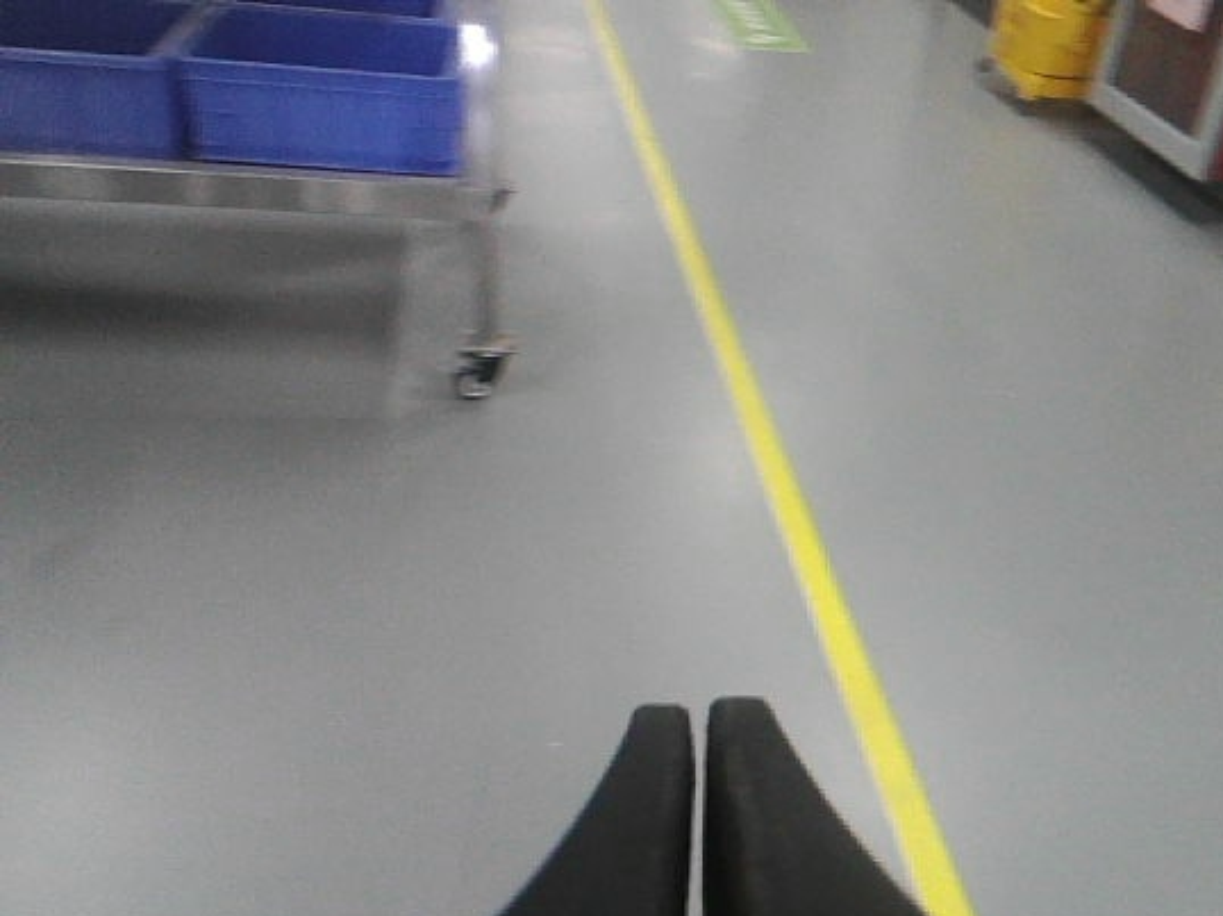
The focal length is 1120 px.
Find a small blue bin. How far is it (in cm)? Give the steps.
Location: (285, 85)
Endpoints: (184, 79), (463, 97)
Apparent size = sqrt((463 - 184)^2 + (97 - 79)^2) = 280 px
True size ≈ 42.1 cm
Depth = focal length * true size / apparent size = 1120 * 42.1 / 280 = 168.4 cm
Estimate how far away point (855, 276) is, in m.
2.63
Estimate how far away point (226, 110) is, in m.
1.76
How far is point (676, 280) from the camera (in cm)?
250.8
